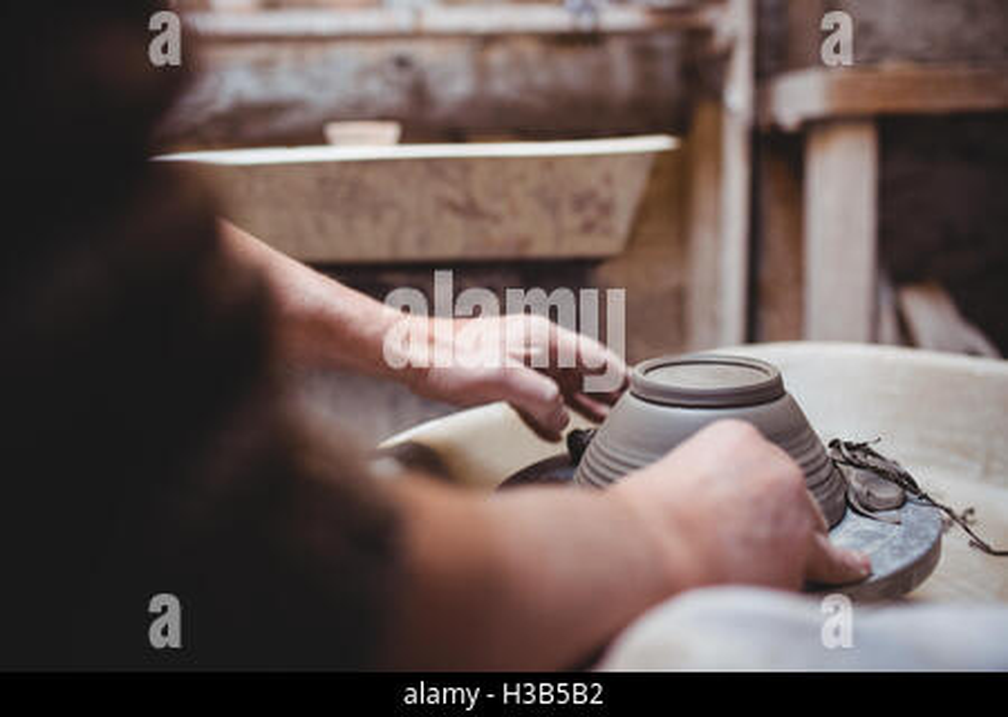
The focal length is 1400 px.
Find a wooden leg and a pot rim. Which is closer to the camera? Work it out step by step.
Wooden leg: at (841, 231), depth ≈ 158.8 cm
Pot rim: at (706, 395), depth ≈ 90.0 cm
Depths: 90.0 < 158.8
Answer: pot rim
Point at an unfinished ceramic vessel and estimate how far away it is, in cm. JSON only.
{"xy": [702, 404], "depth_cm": 90.0}
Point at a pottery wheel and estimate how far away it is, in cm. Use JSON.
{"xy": [854, 532], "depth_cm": 91.4}
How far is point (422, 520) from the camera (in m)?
0.652
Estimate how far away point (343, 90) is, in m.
2.021
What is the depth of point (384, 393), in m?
1.654
